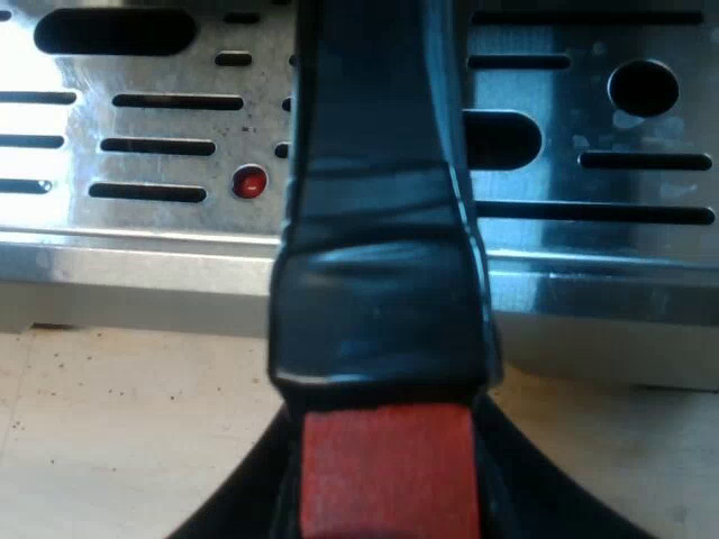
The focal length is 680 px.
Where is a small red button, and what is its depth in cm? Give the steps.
Position in the image: (248, 181)
Edges: (249, 165), (249, 198)
Span in pixels = 198 - 165 = 33 px
Real span ≈ 1.0 cm
Distance from the camera = focal length · real span / span in pixels = 680 · 1.0 / 33 = 20.6 cm
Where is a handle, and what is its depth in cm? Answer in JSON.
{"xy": [382, 281], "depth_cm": 8.7}
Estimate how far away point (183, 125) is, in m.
0.212
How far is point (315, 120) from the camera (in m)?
0.099
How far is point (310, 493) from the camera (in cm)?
7.9
